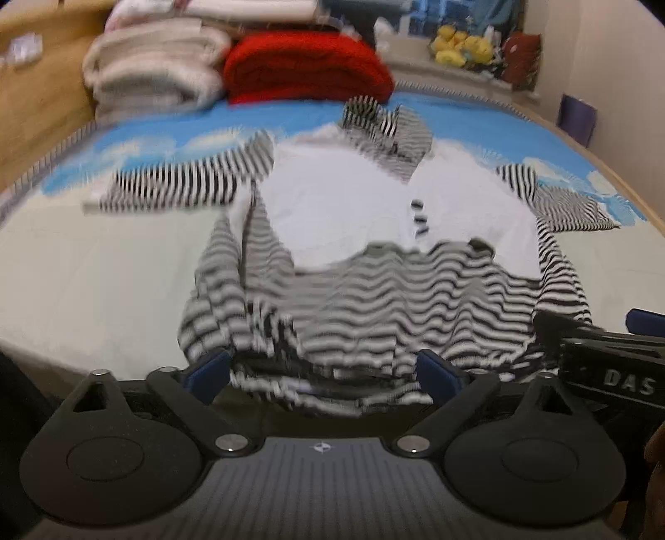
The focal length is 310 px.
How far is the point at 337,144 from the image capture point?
62.3 centimetres

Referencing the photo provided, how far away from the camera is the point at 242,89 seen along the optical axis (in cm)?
88.6

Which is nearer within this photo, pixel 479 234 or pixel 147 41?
pixel 479 234

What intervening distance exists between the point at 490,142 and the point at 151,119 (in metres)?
1.160

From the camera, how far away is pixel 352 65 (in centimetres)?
82.9

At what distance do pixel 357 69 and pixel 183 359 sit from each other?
0.977 m

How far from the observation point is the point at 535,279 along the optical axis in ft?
1.135

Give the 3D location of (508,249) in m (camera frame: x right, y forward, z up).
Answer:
(0.263, 0.388, 0.040)

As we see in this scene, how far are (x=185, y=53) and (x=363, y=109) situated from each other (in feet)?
2.250

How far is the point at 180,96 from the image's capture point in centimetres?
84.3

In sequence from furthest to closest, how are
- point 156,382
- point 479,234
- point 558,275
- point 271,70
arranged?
1. point 271,70
2. point 479,234
3. point 558,275
4. point 156,382

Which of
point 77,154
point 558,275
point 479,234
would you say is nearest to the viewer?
point 558,275

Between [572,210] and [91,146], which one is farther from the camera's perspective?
[91,146]

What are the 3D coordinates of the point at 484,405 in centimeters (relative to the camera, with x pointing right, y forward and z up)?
(4.5, 7.3, -3.6)

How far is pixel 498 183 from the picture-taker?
1.753 feet

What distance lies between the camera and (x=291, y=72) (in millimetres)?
842

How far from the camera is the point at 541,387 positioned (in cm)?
7.3

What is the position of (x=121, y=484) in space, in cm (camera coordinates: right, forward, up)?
(-3.9, 3.9, -3.9)

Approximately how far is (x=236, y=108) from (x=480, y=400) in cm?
111.3

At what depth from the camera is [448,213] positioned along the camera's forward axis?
0.432 m

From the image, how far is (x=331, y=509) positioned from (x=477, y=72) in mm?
1883

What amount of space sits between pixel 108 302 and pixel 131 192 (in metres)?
0.272

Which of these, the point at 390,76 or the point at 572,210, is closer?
the point at 572,210
